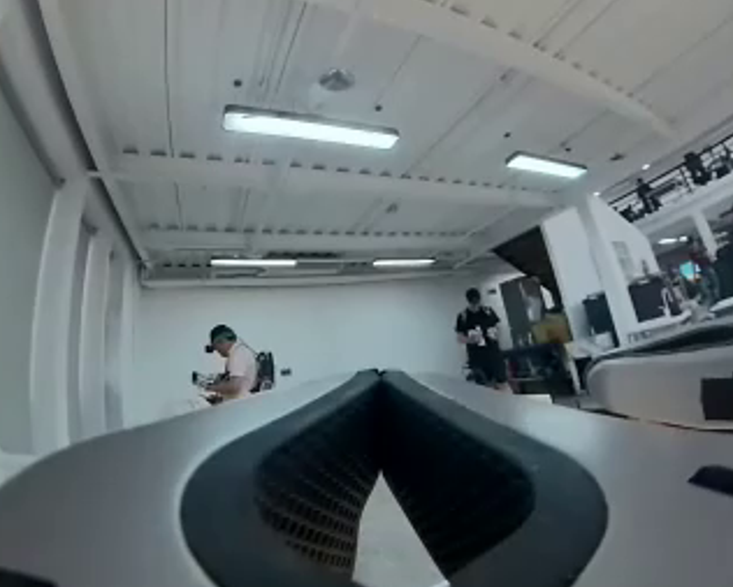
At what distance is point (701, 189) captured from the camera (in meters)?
6.701

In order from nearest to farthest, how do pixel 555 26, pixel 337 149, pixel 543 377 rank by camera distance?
pixel 555 26 → pixel 337 149 → pixel 543 377

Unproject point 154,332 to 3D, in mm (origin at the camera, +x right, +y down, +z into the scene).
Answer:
(-3076, 680, 4805)

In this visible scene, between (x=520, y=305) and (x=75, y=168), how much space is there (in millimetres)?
6411

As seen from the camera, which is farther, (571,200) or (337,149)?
(571,200)

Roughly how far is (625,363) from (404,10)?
1971 millimetres

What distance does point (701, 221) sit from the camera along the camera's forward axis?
6.794 metres

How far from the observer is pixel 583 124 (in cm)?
298.7

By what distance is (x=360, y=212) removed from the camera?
178.45 inches

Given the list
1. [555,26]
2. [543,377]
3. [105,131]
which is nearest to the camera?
[555,26]

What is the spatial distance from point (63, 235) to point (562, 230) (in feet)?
21.354

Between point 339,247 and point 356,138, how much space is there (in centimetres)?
292.1

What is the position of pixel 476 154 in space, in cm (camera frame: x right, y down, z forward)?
(117.6, -143.9, 338.8)

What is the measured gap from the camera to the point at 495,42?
1.711 m

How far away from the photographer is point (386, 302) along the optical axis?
6069 millimetres

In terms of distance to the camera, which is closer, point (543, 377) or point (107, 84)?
point (107, 84)

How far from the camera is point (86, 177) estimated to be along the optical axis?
7.798ft

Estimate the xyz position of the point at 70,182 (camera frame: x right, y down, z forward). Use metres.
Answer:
(-2.424, -0.776, 2.272)

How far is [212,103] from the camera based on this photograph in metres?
2.139

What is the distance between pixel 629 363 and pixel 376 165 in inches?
138.12

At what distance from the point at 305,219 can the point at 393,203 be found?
1.187 meters

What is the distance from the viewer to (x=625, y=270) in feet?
16.850

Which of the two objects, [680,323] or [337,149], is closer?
[337,149]
